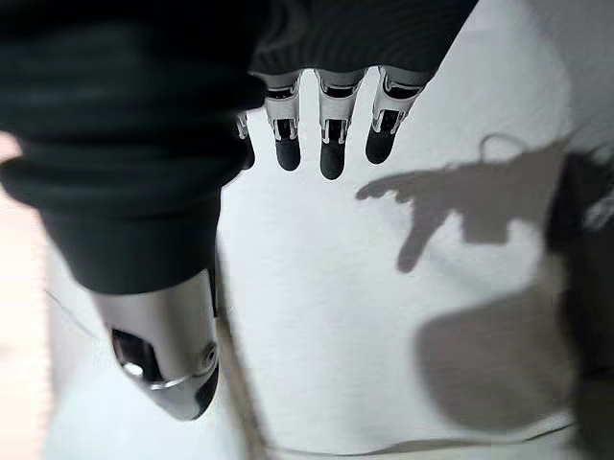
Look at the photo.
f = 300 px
Find the distance between the surface at [48, 149] and the camera.
0.047 m.
So how far away from us is the surface at [392, 278] in this picture?
0.272 m.
please estimate depth for the surface at [342, 30]
0.067 m.
How far is the surface at [277, 274] from where the picture was taken?
0.295 m.
